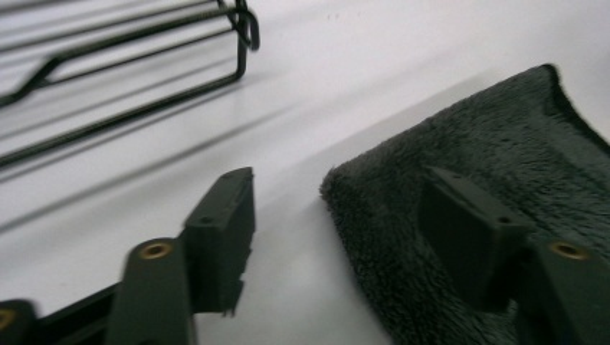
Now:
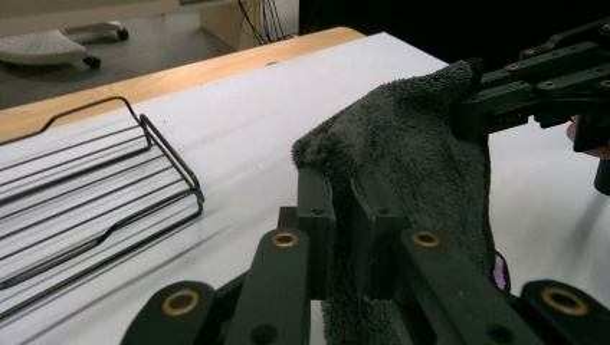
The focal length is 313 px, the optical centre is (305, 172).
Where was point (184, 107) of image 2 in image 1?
out of view
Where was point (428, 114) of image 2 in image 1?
moved
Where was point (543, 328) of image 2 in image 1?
on the gripper
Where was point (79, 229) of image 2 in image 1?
[22, 70]
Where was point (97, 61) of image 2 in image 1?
out of view
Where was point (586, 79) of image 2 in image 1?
out of view
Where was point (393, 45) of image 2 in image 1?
out of view
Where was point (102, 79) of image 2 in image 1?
out of view
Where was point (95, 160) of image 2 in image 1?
out of view
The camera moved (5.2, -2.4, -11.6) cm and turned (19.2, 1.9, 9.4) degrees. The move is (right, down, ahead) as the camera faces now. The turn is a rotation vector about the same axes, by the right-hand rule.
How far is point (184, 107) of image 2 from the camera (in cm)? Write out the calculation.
Match in image 1: out of view, so can't triangulate
Depth ≈ 38.6 cm
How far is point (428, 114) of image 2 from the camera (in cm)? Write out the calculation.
Match in image 1: it moved, so can't triangulate
Depth ≈ 17.0 cm
